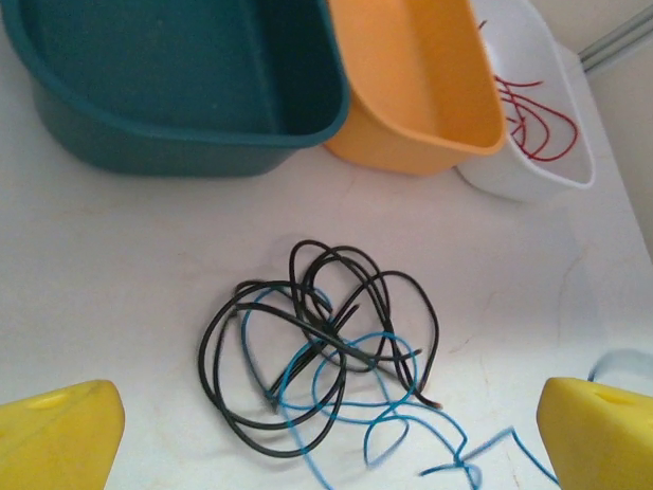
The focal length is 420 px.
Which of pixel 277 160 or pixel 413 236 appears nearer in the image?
pixel 277 160

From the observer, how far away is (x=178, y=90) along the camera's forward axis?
254 mm

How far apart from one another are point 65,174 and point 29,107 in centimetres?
3.8

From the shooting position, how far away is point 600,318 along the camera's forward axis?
18.34 inches

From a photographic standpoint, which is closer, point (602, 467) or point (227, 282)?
point (602, 467)

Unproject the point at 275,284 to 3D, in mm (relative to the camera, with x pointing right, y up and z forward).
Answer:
(-30, -23, 245)

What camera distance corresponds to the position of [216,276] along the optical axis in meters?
0.232

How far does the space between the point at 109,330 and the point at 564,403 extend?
0.187 metres

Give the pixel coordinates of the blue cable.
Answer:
(343, 419)

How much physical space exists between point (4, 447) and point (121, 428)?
0.105 ft

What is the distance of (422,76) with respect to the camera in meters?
0.400

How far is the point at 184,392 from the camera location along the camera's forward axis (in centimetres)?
20.4

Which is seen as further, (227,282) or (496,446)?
(496,446)

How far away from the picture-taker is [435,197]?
367 millimetres

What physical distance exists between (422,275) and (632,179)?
58.8 cm

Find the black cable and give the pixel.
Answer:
[221, 342]

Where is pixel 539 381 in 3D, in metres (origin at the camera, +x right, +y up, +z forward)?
(0.188, -0.121, 0.366)

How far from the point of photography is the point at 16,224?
0.187m

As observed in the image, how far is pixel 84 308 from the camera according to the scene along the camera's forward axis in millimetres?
191
